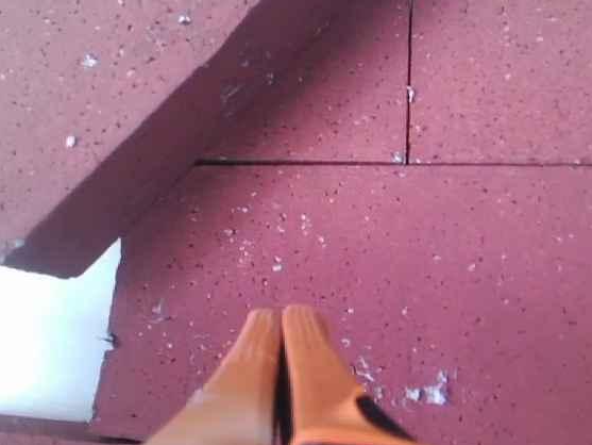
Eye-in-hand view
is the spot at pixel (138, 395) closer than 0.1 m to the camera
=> Nope.
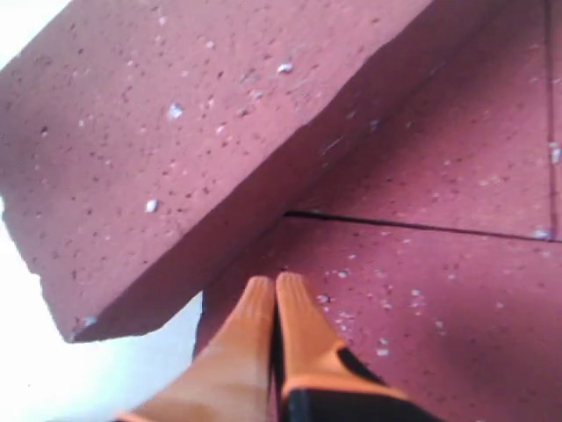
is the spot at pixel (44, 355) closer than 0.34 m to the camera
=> Yep.
